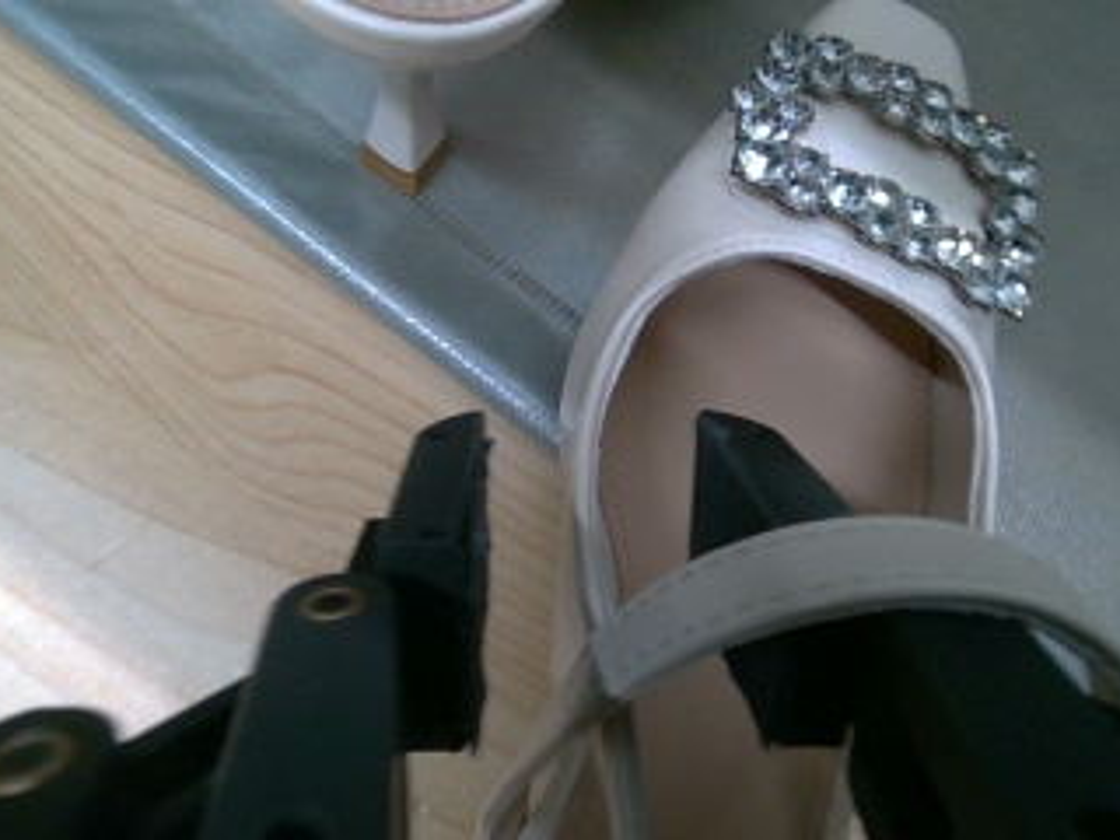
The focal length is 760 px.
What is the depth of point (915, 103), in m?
0.134
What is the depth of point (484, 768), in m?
0.152
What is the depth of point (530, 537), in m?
0.162
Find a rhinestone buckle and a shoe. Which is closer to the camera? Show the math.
Rhinestone buckle: at (988, 260), depth: about 12.3 cm
Shoe: at (764, 351), depth: about 16.3 cm
Compare the depths: 12.3 < 16.3
Closer to the camera: rhinestone buckle
